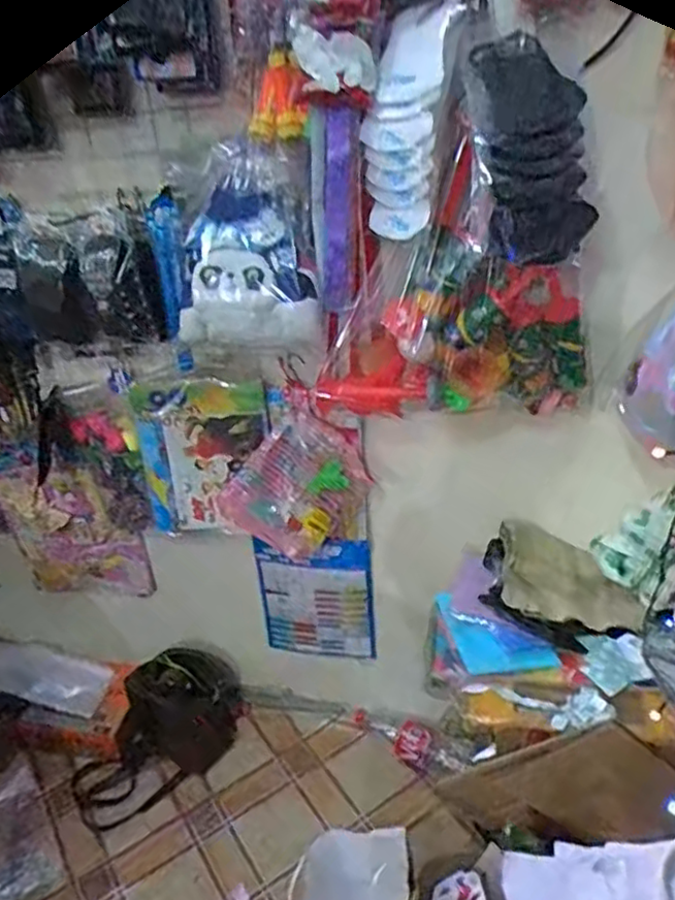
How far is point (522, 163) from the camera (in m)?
0.826
